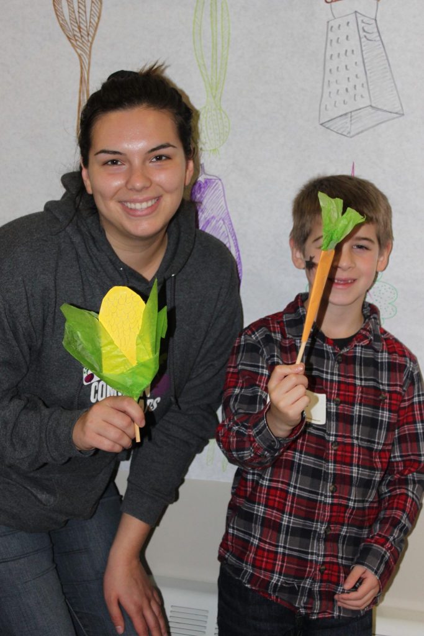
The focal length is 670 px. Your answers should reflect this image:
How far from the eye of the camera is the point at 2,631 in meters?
1.36

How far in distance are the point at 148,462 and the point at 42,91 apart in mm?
938

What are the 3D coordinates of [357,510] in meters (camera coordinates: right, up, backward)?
(0.29, -0.39, -1.35)

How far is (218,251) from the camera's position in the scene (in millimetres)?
1493

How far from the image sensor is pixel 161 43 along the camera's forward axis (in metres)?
1.56

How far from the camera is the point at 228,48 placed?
1.51 metres

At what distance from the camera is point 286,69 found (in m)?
1.48

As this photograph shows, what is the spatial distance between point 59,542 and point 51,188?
0.86 meters

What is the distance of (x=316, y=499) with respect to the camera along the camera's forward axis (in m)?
1.34

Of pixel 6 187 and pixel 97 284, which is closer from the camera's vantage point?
pixel 97 284

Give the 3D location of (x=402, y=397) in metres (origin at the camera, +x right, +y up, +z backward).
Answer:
(0.40, -0.17, -1.39)

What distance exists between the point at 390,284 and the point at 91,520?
2.84 feet

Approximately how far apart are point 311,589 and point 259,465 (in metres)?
0.27

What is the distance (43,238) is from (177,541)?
881 mm

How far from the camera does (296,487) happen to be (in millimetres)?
1348

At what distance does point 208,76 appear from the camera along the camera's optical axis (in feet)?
5.05

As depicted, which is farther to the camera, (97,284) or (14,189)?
(14,189)

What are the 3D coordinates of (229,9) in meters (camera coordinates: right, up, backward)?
(0.04, 0.70, -1.51)

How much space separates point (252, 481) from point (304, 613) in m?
0.27

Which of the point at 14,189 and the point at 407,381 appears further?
the point at 14,189

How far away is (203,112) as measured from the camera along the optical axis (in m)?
1.56
